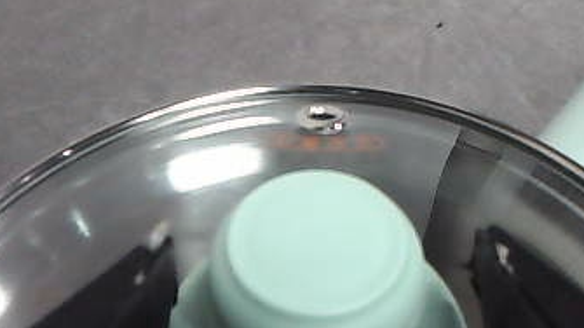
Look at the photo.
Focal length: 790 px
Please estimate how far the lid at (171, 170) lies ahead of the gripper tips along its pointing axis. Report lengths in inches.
2.4

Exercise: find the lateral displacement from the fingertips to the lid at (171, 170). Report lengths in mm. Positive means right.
-37

